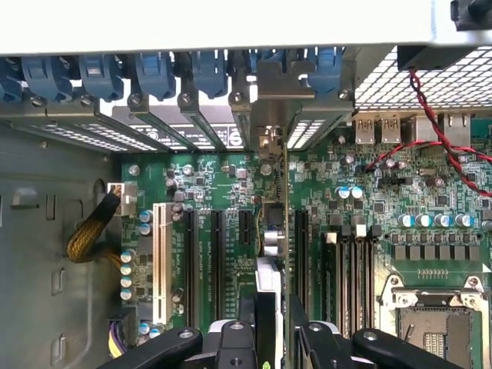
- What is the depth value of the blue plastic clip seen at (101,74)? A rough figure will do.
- 0.11 metres
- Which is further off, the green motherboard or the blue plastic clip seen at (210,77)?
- The green motherboard
